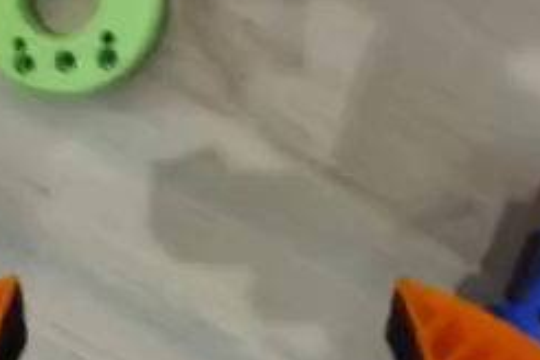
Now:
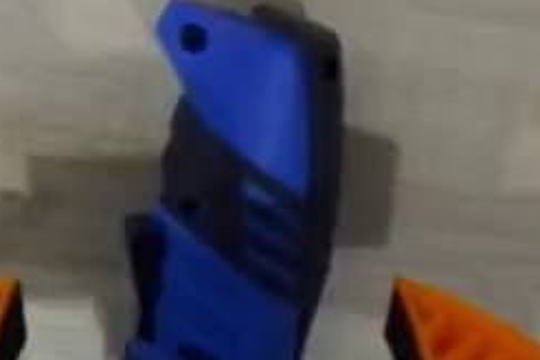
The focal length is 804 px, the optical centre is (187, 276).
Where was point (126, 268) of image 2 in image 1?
[492, 267]
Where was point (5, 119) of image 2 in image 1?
[472, 154]
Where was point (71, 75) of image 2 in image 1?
[522, 143]
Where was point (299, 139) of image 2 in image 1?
out of view
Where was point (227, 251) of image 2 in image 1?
out of view
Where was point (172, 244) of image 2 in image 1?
out of view
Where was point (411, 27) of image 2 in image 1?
out of view
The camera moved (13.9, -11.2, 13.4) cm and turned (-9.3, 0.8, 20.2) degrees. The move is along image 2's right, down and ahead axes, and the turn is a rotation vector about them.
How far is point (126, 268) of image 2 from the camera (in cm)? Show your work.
In image 1: (492, 267)
Lens distortion: small
Corrected for the turn = (492, 267) rotated by (9.3, -0.8, -20.2) degrees = (442, 32)
Parallax in x = 442 − 126 = 316 px
Pixels from centre = 442 − 187 = 255 px
Depth = (focal length × move right − pixels from centre × move ahead) / parallax = (804 × 13.9 − 255 × 13.4) / 316 = (11175.6 − 3417) / 316 = 7758.6 / 316 = 24.6 cm
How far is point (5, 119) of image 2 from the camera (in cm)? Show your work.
In image 1: (472, 154)
Lens distortion: small
Corrected for the turn = (472, 154) rotated by (9.3, -0.8, -20.2) degrees = (388, -76)
Parallax in x = 388 − 5 = 383 px
Pixels from centre = 388 − 187 = 201 px
Depth = (focal length × move right − pixels from centre × move ahead) / parallax = (804 × 13.9 − 201 × 13.4) / 383 = (11175.6 − 2693.4) / 383 = 8482.2 / 383 = 22.1 cm
